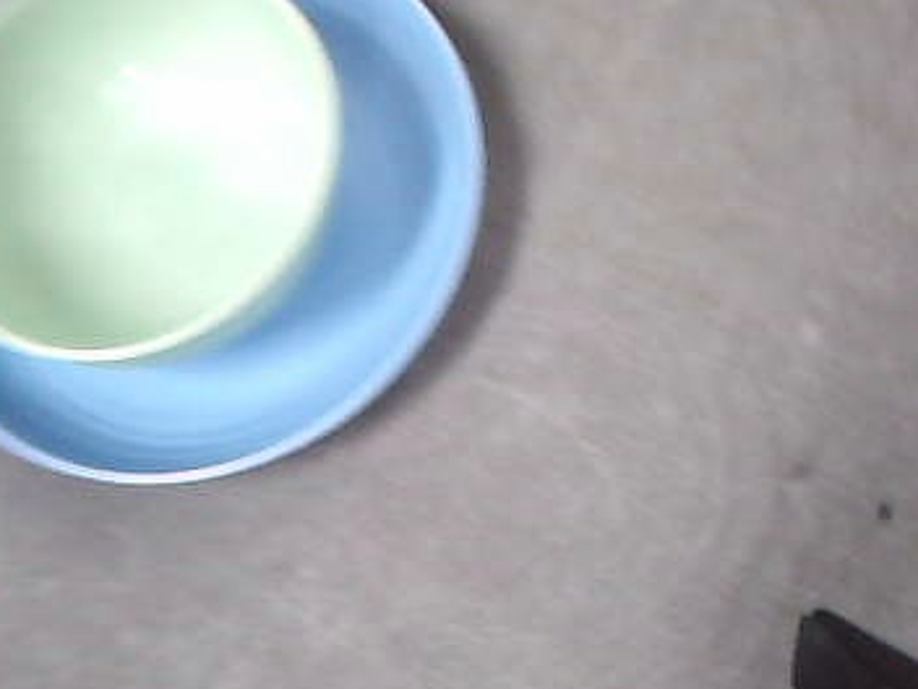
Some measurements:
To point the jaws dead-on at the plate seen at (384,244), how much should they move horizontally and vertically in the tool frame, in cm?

Right: 0.6 cm, down: 2.6 cm

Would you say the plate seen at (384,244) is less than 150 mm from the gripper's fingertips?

Nope

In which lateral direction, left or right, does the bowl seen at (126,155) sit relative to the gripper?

Left

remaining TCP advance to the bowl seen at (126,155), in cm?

29.8 cm

